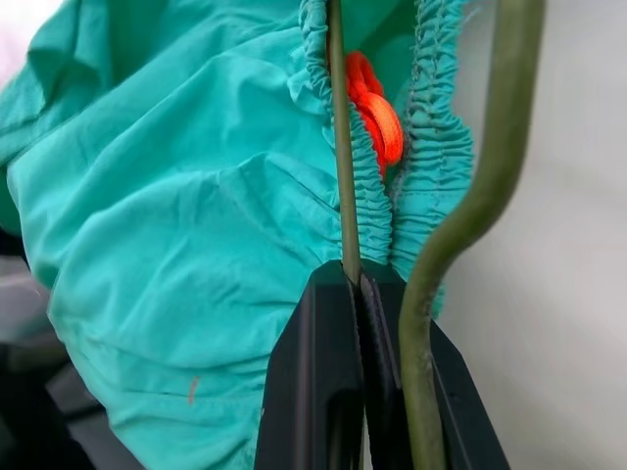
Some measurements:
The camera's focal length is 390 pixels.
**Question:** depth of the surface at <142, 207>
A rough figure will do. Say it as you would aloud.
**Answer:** Fourteen centimetres

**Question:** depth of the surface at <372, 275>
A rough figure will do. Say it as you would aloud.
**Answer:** Eight centimetres

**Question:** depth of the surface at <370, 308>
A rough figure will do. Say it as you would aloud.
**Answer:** Seven centimetres

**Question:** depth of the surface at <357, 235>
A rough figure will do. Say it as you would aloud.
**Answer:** Eight centimetres

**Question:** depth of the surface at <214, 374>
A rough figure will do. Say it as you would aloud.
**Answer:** Twelve centimetres

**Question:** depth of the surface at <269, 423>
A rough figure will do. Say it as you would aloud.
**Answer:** Six centimetres

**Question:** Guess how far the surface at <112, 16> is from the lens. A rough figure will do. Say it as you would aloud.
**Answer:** Twenty-two centimetres

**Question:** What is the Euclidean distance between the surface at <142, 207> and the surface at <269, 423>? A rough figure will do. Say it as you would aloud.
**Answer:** Eleven centimetres

